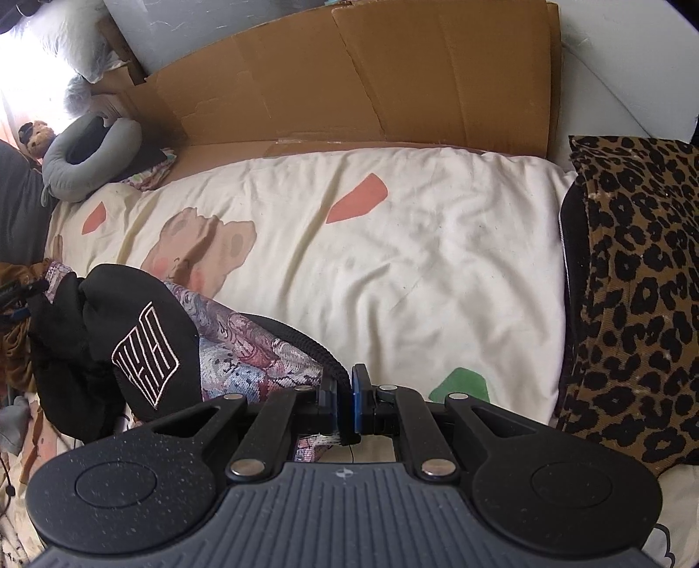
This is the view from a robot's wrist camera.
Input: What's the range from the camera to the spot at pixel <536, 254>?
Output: 25.6 centimetres
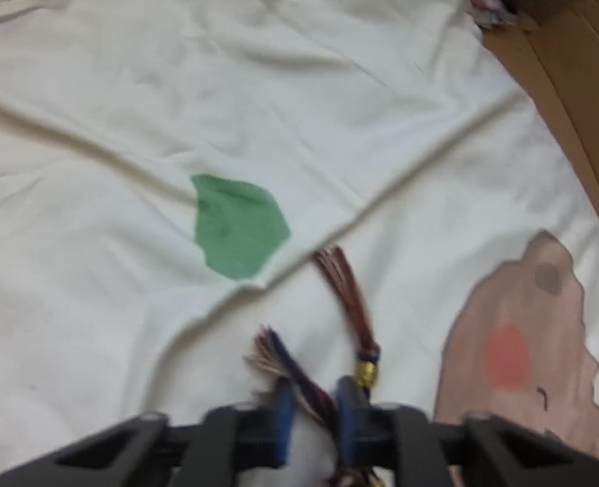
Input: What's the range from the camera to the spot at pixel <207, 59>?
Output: 18.7 centimetres
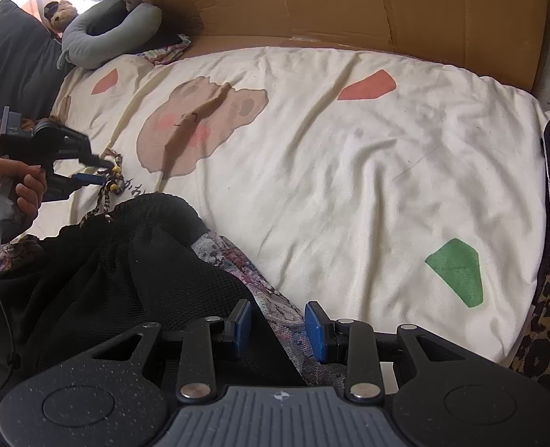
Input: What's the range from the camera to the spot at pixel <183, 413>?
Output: 4.7 centimetres
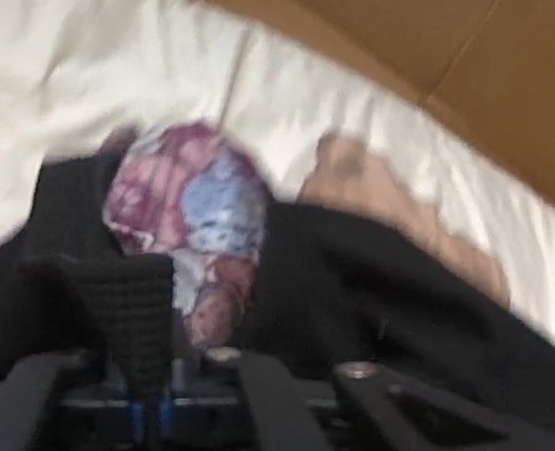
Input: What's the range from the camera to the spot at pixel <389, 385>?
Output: 9.6 centimetres
